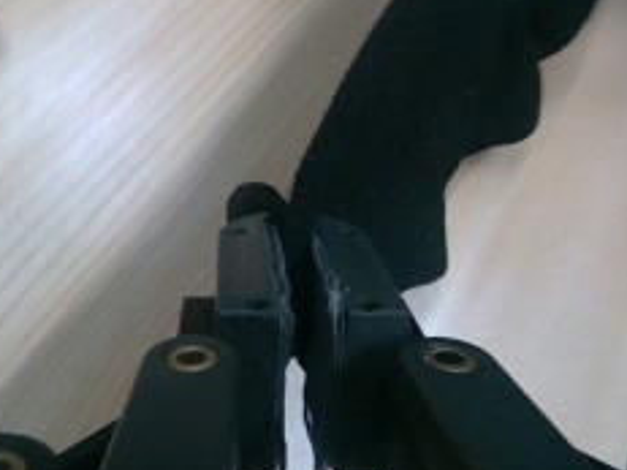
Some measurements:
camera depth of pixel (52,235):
14.8cm
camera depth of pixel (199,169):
17.3cm
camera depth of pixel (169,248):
15.9cm
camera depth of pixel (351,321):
7.5cm
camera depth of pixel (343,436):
7.5cm
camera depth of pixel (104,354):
14.0cm
